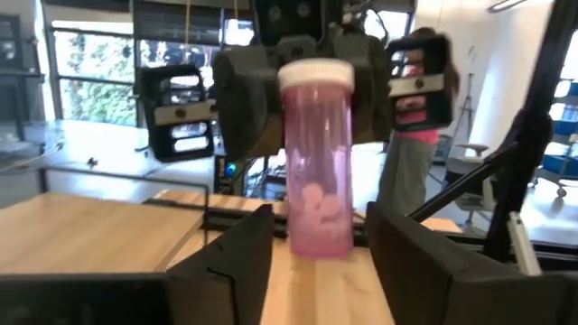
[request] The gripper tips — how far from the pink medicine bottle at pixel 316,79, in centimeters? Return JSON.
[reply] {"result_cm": 4.9}
